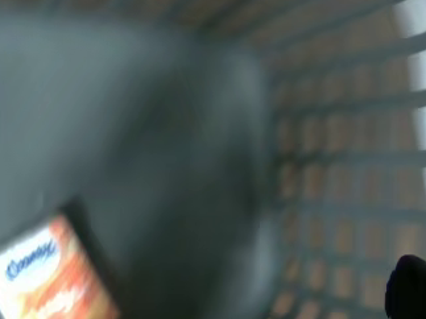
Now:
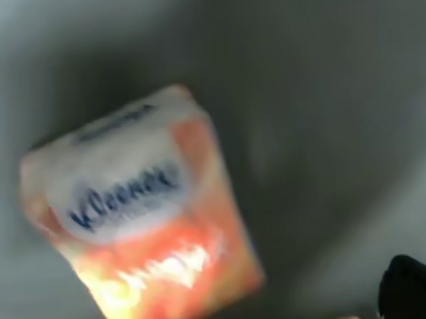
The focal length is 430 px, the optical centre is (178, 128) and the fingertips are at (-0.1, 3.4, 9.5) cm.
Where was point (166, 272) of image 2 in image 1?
[56, 307]
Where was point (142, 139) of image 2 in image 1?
[36, 232]
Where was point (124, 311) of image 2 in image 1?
out of view
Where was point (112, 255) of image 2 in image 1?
[26, 298]
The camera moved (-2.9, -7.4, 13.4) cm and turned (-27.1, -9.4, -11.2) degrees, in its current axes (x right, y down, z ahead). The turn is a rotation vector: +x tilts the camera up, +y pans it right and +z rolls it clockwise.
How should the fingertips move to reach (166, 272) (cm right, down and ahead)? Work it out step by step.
In image 1: (56, 307)
Lens distortion: small
Corrected for the turn = (56, 307) rotated by (27.1, 9.4, 11.2) degrees = (125, 75)
Disparity in y = 75 − 272 = -197 px
Pixels from centre = 75 − 128 = -53 px
Depth = (focal length × move down − pixels from centre × move ahead) / disparity = (430 × (-7.4) − (-53) × 13.4) / (-197) = (-3182 − (-710.2)) / (-197) = -2471.8 / (-197) = 12.5 cm
Right of the camera = (x − centre x) × depth / focal length = (166 − 178) × 12.5 / 430 = -0.3 cm
Down from the camera = (y − centre y) × depth / focal length = (272 − 128) × 12.5 / 430 = 4.2 cm
Offset = (right, down, depth) − fingertips = (-0.3, 4.2, 12.5) − (-0.1, 3.4, 9.5) = (-0.2, 0.8, 3.0) cm
Between the fingers? no
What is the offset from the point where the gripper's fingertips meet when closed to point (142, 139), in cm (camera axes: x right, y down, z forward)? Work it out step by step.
In image 1: (36, 232)
Lens distortion: small
Corrected for the turn = (36, 232) rotated by (27.1, 9.4, 11.2) degrees = (113, 3)
Disparity in y = 3 − 139 = -136 px
Pixels from centre = 3 − 128 = -125 px
Depth = (focal length × move down − pixels from centre × move ahead) / disparity = (430 × (-7.4) − (-125) × 13.4) / (-136) = (-3182 − (-1675)) / (-136) = -1507 / (-136) = 11.1 cm
Right of the camera = (x − centre x) × depth / focal length = (142 − 178) × 11.1 / 430 = -0.9 cm
Down from the camera = (y − centre y) × depth / focal length = (139 − 128) × 11.1 / 430 = 0.3 cm
Offset = (right, down, depth) − fingertips = (-0.9, 0.3, 11.1) − (-0.1, 3.4, 9.5) = (-0.8, -3.1, 1.6) cm
Between the fingers? no
